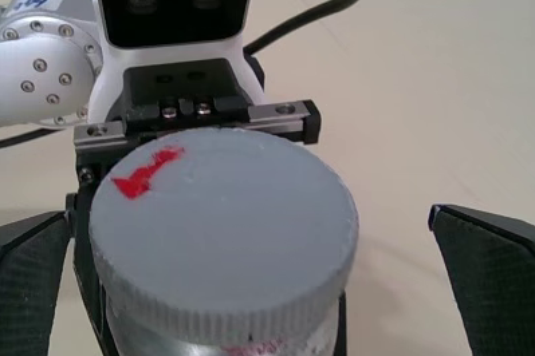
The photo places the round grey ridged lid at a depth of 8.5 centimeters.
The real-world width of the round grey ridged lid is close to 4.3 centimeters.
